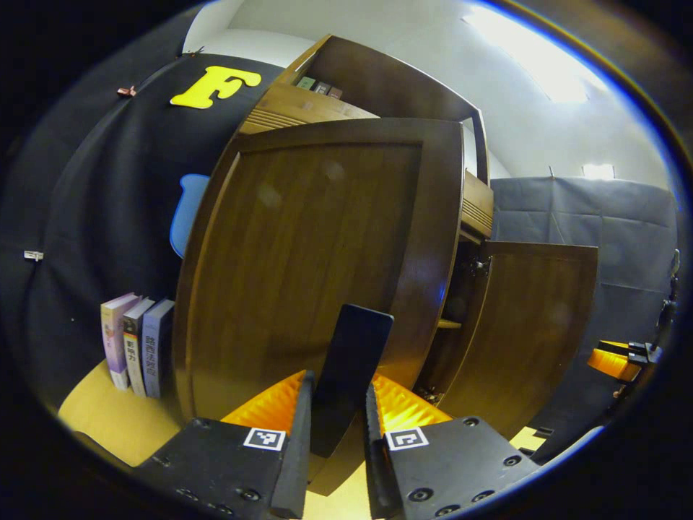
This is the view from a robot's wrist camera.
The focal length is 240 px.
Q1. Now find how far point (531,237) is from point (510,227). Answer in cm.
A1. 14.8 cm

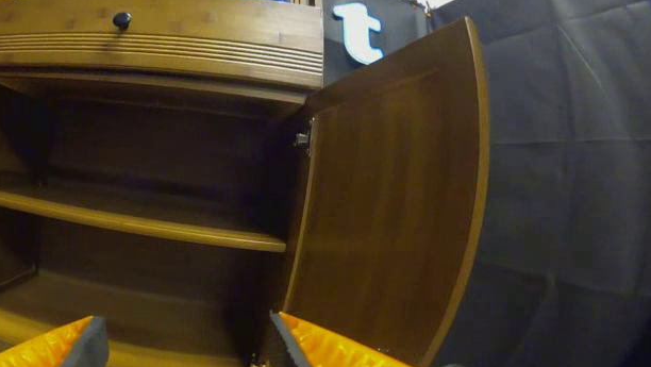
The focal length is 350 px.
Q2. Now find how far point (384,18) is from the brown wooden shoe cabinet at (152,40). Answer in cm.
A2. 108.0 cm

